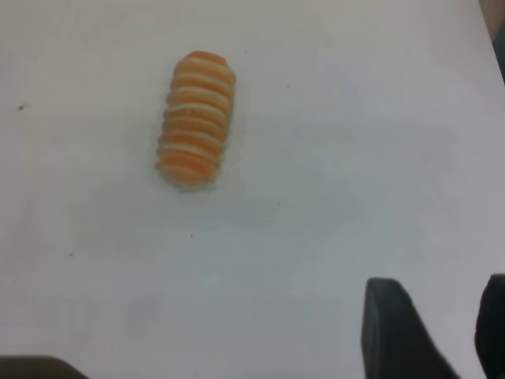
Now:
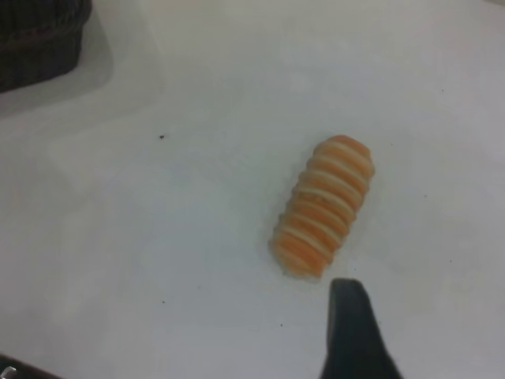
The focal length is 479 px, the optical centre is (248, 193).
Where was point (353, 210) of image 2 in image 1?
[225, 113]
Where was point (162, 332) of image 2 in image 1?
[77, 280]
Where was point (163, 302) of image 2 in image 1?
[70, 253]
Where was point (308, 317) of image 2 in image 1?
[213, 222]
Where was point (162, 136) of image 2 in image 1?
[21, 107]
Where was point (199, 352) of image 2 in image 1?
[120, 285]
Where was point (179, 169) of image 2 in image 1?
[48, 129]
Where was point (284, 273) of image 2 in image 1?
[180, 191]
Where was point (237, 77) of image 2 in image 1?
[81, 29]
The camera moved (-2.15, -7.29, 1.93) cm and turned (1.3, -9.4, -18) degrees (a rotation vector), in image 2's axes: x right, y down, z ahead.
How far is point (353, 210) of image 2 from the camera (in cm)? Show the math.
Match in image 1: (225, 113)
Lens distortion: small
Corrected for the turn = (225, 113) rotated by (-1.3, 9.4, 18) degrees = (327, 132)
Shift in y = 132 - 210 = -78 px
Pixels from centre = 132 - 193 = -61 px
Depth = (focal length * move down - pixels from centre * move ahead) / shift = (479 * (-7.29) - (-61) * 1.93) / (-78) = (-3491.91 - (-117.73)) / (-78) = -3374.18 / (-78) = 43.3 cm
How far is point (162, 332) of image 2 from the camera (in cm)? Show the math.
Match in image 1: (77, 280)
Lens distortion: small
Corrected for the turn = (77, 280) rotated by (-1.3, 9.4, 18) degrees = (141, 244)
Shift in y = 244 - 332 = -88 px
Pixels from centre = 244 - 193 = 51 px
Depth = (focal length * move down - pixels from centre * move ahead) / shift = (479 * (-7.29) - 51 * 1.93) / (-88) = (-3491.91 - 98.43) / (-88) = -3590.34 / (-88) = 40.8 cm
